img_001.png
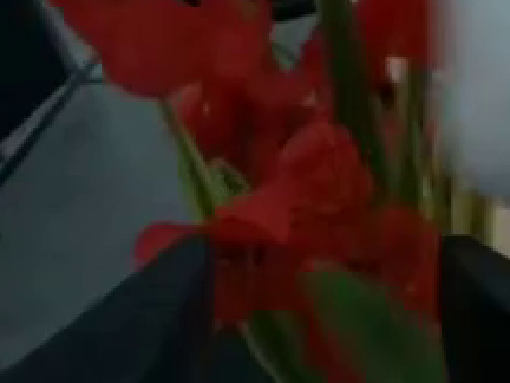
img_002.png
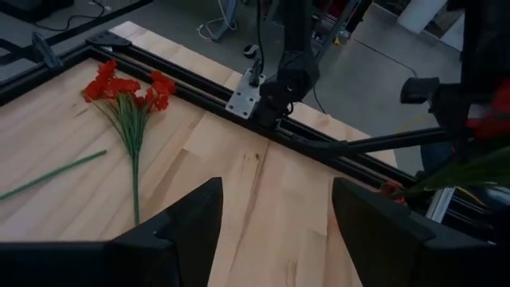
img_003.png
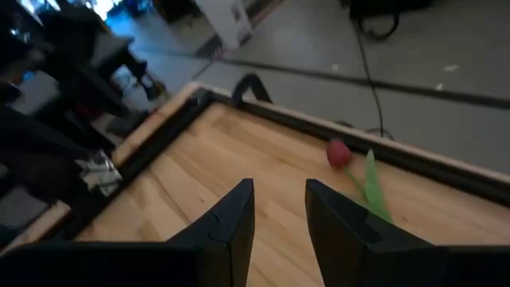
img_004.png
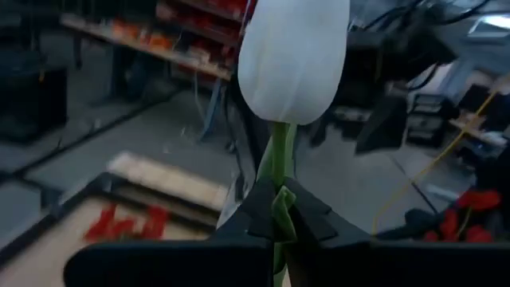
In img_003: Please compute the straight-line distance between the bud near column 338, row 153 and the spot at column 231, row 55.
Between the bud near column 338, row 153 and the spot at column 231, row 55, the distance is 2.66 m.
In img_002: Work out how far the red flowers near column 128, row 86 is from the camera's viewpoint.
The red flowers near column 128, row 86 has a depth from the camera of 0.43 m.
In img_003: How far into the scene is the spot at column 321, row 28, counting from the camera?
Along the camera's viewing axis, the spot at column 321, row 28 is 2.42 m out.
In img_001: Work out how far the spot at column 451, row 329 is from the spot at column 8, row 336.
The spot at column 8, row 336 lies at a distance from the spot at column 451, row 329 of about 2.24 m.
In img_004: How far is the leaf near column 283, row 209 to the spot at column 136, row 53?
In the real scene, the leaf near column 283, row 209 and the spot at column 136, row 53 are separated by 3.37 m, point to point.
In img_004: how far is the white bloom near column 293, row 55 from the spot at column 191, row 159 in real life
The distance from the spot at column 191, row 159 to the white bloom near column 293, row 55 is 2.39 m.
